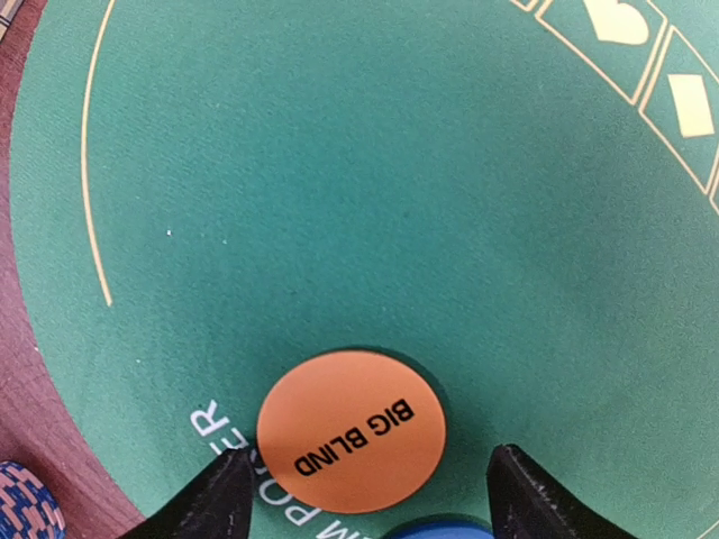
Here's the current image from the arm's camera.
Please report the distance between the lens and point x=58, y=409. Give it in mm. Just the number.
92

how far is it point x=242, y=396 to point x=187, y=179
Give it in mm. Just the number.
59

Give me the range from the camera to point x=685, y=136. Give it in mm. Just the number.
97

